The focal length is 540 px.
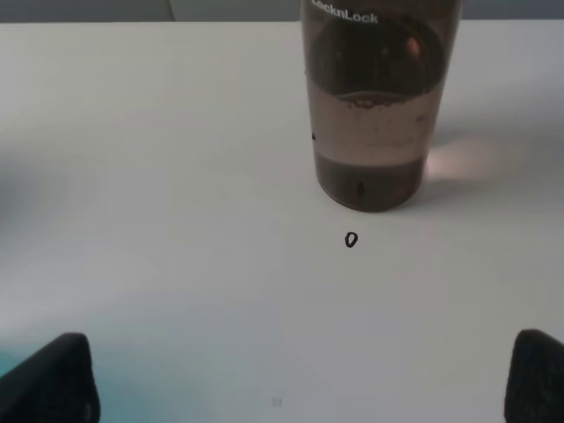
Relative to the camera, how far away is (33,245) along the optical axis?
0.329 meters

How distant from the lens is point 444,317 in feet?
0.928

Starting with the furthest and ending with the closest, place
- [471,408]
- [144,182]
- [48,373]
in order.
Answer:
[144,182], [471,408], [48,373]

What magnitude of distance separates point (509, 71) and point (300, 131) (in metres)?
0.159

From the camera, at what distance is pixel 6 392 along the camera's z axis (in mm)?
92

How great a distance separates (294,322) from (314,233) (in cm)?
5.7

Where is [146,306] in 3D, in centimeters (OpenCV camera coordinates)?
(-7.6, 5.2, 30.0)

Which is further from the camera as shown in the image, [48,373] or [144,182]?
[144,182]

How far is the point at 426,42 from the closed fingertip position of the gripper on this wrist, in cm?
16.5

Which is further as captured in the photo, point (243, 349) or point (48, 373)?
point (243, 349)

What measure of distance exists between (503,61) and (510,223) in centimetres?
15.0

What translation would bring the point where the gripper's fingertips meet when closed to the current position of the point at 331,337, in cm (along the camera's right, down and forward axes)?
(2.3, 3.6, 16.6)

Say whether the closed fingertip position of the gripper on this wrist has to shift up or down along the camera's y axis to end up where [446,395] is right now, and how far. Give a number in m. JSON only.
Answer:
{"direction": "down", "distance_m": 0.059}

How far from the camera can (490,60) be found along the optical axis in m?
0.402

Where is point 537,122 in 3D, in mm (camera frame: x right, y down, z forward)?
(167, -60, 358)

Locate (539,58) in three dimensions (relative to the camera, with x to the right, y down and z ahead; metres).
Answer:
(0.186, -0.113, 0.396)

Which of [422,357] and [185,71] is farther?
[185,71]

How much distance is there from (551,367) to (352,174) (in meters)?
0.210

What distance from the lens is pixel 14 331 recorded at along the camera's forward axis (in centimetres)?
30.0

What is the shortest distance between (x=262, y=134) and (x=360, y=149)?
105 millimetres

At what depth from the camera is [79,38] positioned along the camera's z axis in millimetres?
455

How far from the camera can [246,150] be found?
1.209ft

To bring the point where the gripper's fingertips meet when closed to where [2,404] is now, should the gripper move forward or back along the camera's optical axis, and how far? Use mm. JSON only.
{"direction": "back", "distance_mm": 30}

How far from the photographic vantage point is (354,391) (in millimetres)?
270

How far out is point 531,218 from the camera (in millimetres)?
312

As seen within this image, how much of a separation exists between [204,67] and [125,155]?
0.336 ft

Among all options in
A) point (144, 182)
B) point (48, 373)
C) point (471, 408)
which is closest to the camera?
point (48, 373)
